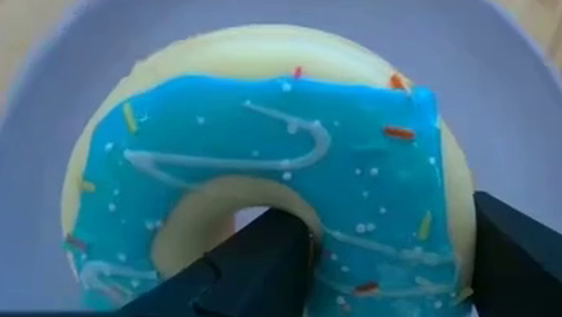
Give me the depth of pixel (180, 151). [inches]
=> 3.4in from the camera.
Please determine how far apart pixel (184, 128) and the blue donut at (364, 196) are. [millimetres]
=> That's roughly 30mm.
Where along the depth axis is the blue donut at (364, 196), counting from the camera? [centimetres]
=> Somewhere near 8.4cm.
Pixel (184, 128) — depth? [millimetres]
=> It's 84mm away.
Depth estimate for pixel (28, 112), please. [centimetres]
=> Close to 15.0cm.
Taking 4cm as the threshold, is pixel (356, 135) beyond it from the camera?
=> Yes.
